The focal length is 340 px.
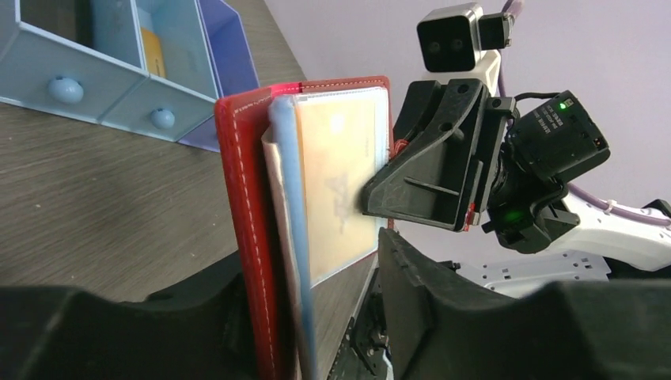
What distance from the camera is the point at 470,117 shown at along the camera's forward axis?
8.88 inches

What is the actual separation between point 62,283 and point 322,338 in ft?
0.953

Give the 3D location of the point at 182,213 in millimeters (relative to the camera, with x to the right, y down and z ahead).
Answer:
(-146, 22, 325)

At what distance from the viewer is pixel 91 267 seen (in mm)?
241

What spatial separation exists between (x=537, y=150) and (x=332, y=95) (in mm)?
201

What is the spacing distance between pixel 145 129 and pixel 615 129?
77.4cm

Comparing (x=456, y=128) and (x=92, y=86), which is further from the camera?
(x=92, y=86)

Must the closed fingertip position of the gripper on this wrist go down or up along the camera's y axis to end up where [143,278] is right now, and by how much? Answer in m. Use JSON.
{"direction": "down", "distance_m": 0.051}

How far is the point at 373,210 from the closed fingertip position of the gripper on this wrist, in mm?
42

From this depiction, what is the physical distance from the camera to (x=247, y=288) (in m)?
0.082

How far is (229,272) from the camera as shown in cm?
9.1

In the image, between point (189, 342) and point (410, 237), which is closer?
point (189, 342)

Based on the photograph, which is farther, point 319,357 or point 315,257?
point 319,357

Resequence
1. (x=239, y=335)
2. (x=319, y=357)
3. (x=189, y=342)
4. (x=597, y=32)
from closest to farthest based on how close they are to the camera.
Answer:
(x=189, y=342) → (x=239, y=335) → (x=319, y=357) → (x=597, y=32)

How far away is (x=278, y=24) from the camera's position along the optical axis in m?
0.731

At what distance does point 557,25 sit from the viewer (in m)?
0.605

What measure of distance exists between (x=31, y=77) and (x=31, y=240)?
0.107 m

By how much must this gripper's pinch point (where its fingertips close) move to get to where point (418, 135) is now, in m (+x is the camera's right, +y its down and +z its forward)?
(0.056, -0.053, 0.066)

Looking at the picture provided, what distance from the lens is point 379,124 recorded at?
0.184m

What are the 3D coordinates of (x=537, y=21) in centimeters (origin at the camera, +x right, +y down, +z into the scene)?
(36.5, -30.4, 61.0)

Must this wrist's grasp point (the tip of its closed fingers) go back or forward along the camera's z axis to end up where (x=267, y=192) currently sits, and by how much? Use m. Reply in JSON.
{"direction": "back", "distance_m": 0.064}

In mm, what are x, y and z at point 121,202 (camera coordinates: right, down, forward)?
(-176, 10, 278)

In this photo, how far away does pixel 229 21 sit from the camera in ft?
1.413

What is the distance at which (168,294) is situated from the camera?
0.074m

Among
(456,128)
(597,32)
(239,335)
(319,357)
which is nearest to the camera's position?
(239,335)

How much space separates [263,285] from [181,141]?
1.038 feet

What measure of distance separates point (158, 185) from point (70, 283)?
11.3 centimetres
